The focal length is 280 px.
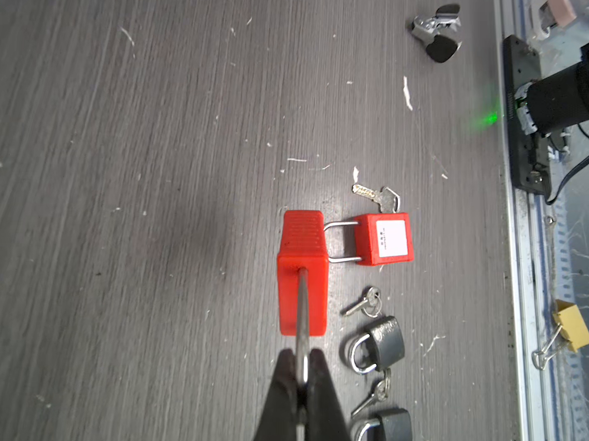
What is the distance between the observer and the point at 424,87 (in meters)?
0.294

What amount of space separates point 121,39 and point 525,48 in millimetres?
488

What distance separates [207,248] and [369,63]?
0.223 m

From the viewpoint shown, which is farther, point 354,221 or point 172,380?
point 354,221

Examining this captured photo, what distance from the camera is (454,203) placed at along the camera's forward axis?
0.293 m

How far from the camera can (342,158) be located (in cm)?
24.1

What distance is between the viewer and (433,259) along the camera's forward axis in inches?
10.72

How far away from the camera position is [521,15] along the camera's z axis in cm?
39.7

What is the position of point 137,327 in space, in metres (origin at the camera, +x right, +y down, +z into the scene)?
(-0.093, 0.059, 0.168)

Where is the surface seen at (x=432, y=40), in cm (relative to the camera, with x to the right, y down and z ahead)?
(14.9, -18.3, 29.1)

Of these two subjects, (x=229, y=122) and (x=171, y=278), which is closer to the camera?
(x=171, y=278)

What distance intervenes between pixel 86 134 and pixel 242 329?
0.493ft

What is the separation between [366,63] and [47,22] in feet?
0.798

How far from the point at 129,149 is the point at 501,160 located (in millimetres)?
396

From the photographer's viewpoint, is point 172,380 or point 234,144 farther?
point 234,144

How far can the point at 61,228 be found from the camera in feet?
0.520

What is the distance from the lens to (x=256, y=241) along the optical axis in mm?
202

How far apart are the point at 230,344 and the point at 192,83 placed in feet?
0.563

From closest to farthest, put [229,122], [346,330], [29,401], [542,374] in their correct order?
1. [29,401]
2. [229,122]
3. [346,330]
4. [542,374]

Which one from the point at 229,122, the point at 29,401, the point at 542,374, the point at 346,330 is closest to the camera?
the point at 29,401

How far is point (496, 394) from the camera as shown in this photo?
28.8 cm

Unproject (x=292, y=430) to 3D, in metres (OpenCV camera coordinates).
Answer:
(0.000, 0.044, 0.065)

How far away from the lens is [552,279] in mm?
344
